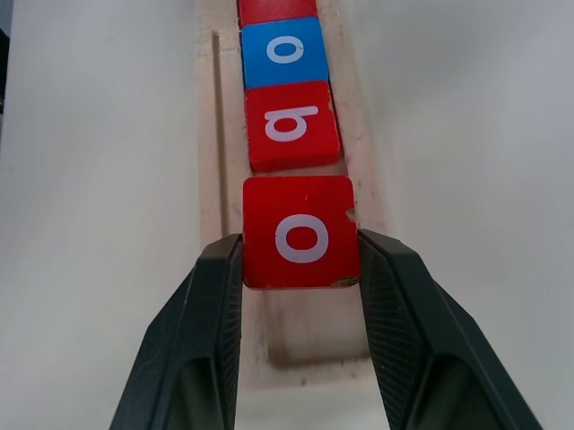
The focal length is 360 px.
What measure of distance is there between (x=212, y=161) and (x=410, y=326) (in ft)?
0.31

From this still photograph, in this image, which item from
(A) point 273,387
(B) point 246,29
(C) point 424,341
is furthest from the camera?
(B) point 246,29

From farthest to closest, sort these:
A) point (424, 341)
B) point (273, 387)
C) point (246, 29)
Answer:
point (246, 29) → point (273, 387) → point (424, 341)

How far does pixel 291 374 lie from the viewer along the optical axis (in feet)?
0.34

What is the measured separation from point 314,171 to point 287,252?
41 mm

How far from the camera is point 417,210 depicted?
12.3 cm

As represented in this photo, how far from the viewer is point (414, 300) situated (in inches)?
2.53

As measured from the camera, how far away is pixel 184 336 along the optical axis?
0.06 m

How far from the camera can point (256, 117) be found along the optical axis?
130mm

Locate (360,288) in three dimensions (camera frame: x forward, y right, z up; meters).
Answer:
(0.096, 0.022, -0.020)

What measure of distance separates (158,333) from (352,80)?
0.379ft

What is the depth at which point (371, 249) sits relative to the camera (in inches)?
3.35

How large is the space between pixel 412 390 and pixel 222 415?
3.5 centimetres

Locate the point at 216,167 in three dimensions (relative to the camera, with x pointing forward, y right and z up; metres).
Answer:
(0.130, -0.024, 0.017)

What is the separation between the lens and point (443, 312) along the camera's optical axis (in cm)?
6.3

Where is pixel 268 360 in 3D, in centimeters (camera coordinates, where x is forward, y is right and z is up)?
(10.8, -0.4, -4.4)

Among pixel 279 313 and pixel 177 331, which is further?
pixel 279 313

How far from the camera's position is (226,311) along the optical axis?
6.6 centimetres

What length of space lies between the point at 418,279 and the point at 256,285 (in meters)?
0.04

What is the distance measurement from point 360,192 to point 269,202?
3.7 cm

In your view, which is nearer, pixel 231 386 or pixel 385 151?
pixel 231 386

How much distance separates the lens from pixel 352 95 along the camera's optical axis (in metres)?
0.13

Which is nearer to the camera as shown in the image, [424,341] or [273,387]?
[424,341]
